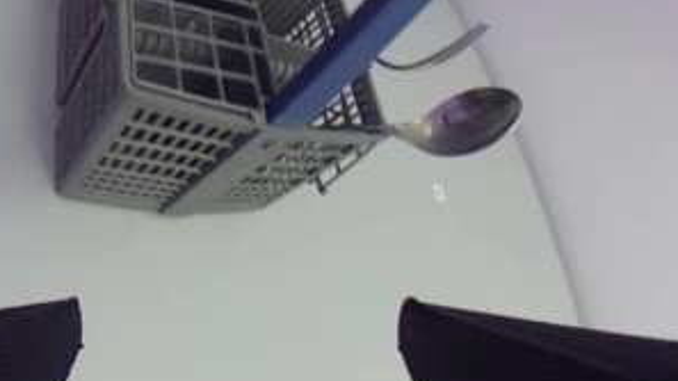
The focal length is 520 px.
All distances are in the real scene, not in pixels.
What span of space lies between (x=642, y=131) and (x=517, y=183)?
0.648 ft

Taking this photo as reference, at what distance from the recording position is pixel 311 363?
1.097 ft

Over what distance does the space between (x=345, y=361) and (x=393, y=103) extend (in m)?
0.283

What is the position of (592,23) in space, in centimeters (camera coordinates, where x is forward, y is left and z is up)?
(65.8, -37.4, 23.1)

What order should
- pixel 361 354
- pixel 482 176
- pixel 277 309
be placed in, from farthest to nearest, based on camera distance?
pixel 482 176 → pixel 361 354 → pixel 277 309

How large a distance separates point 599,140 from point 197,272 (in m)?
0.593

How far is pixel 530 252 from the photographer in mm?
626

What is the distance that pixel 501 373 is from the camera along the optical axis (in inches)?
2.71

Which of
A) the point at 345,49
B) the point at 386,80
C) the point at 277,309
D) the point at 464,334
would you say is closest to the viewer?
the point at 464,334

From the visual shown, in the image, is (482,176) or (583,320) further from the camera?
(583,320)

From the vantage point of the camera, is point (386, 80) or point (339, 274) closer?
point (339, 274)

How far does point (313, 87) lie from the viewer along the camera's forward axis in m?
0.206

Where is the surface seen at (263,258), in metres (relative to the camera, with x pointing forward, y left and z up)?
(0.342, 0.050, -0.046)

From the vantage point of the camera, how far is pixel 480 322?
7.8 cm

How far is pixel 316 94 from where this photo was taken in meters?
0.211

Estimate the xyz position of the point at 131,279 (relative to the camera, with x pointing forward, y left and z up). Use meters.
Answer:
(0.271, 0.115, -0.051)

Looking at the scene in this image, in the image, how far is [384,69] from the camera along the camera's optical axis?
1.819ft

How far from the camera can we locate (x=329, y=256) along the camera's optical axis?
38.4 centimetres

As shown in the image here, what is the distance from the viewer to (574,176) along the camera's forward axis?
693 mm

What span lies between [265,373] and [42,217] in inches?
6.44

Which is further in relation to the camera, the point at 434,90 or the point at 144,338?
the point at 434,90

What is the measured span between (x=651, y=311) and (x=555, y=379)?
70.2cm

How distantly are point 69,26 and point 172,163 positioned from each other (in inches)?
4.98
